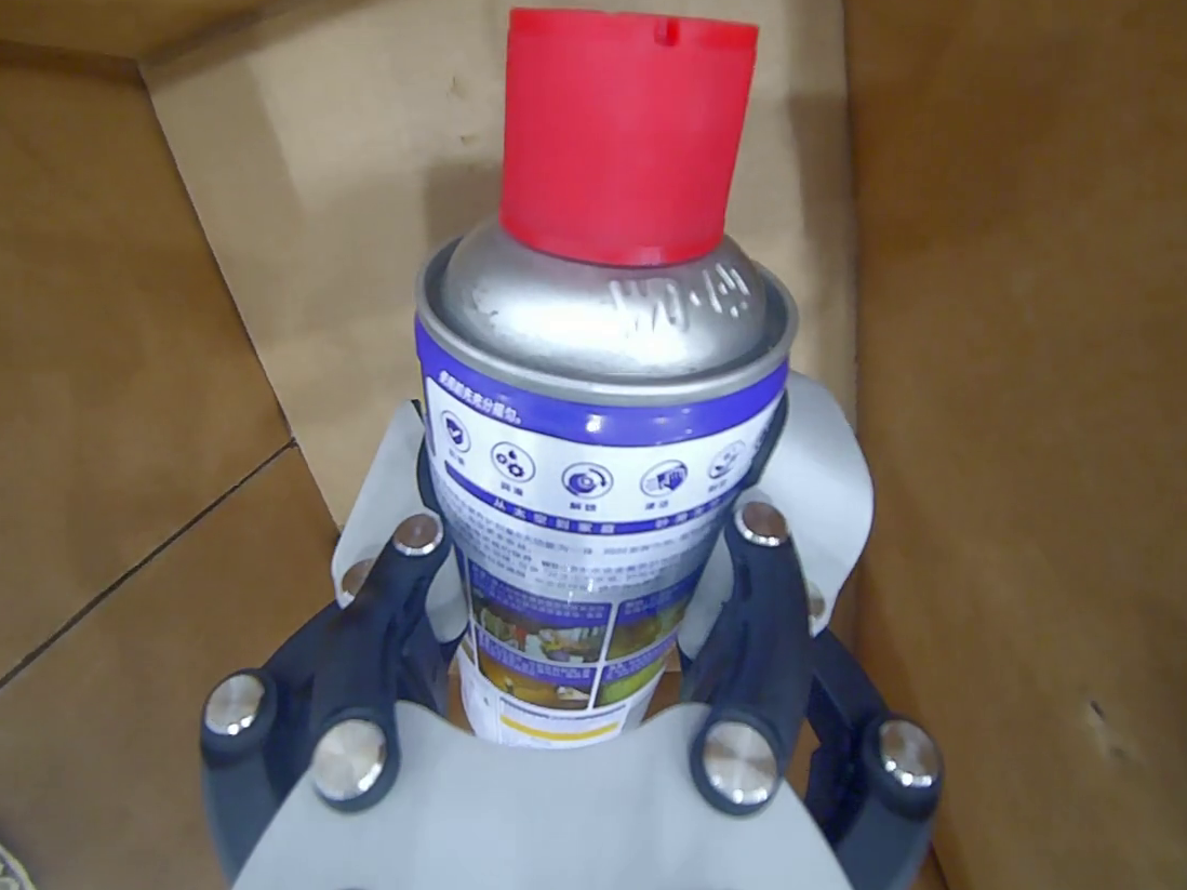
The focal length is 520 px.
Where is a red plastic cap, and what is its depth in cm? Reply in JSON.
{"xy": [627, 145], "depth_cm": 6.3}
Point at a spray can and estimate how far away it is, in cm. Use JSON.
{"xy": [600, 361], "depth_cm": 6.8}
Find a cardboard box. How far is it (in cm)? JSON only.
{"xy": [1028, 284], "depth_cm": 8.4}
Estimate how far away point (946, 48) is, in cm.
9.3
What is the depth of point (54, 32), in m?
0.122
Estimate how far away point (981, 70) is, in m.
0.084
